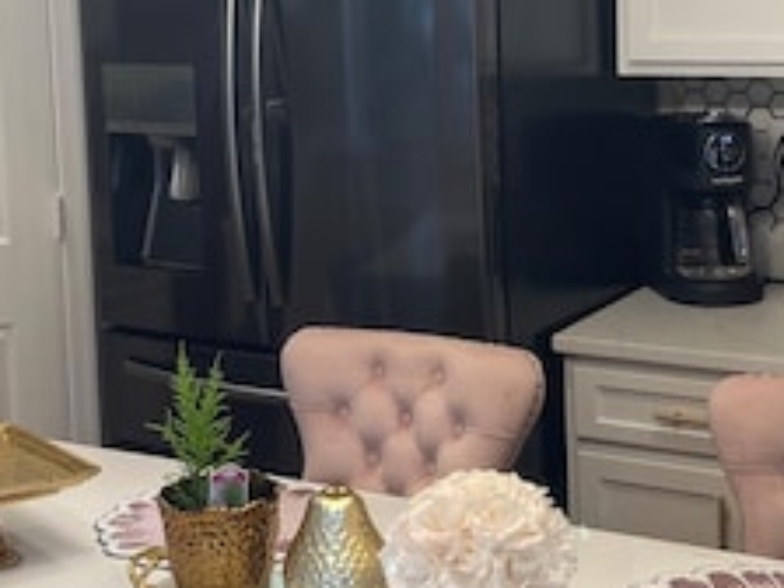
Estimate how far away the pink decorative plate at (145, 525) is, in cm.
225.0
